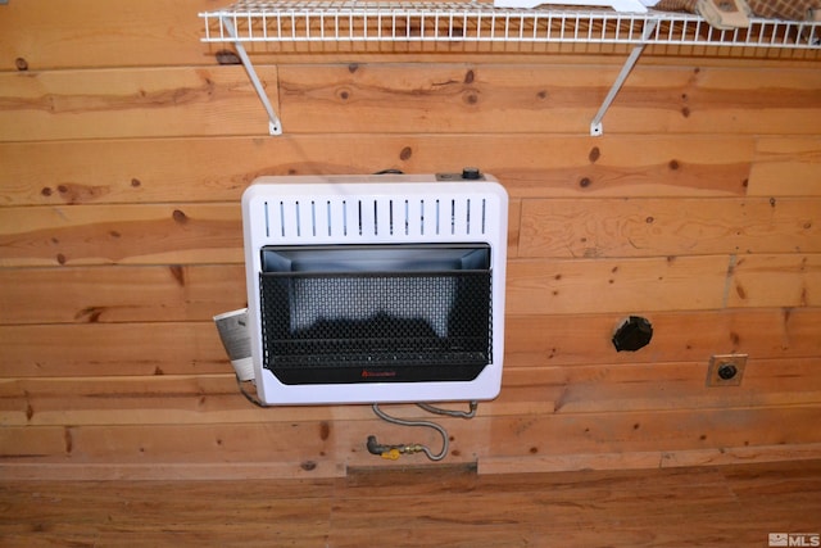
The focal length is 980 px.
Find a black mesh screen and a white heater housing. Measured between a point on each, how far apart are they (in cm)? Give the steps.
Black mesh screen: at (376, 325), depth ≈ 229.2 cm
White heater housing: at (376, 286), depth ≈ 226.3 cm
Difference across the image ≈ 9.0 cm
Depth difference = 229.2 - 226.3 = 2.9 cm
Straight-line distance = √(difference across the image² + depth difference²) = √(9.0² + 2.9²) = 9.5 cm
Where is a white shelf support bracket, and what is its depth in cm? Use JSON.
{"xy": [253, 77], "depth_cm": 230.9}
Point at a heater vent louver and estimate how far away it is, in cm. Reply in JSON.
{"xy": [373, 217], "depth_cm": 222.6}
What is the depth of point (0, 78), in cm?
241.3
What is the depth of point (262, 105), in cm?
245.2
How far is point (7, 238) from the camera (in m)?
2.557
